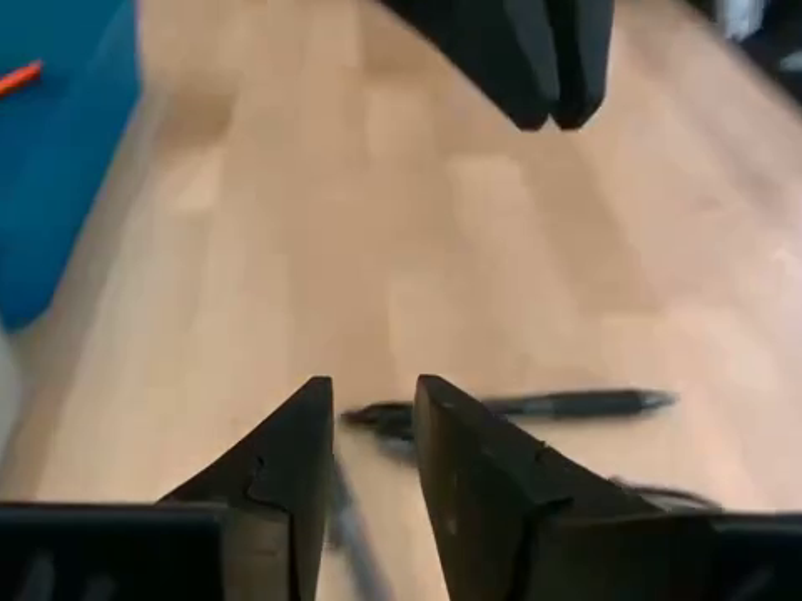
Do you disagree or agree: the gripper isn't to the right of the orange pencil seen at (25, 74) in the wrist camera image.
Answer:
Disagree.
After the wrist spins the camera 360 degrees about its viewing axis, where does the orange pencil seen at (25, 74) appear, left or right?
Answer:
Left.
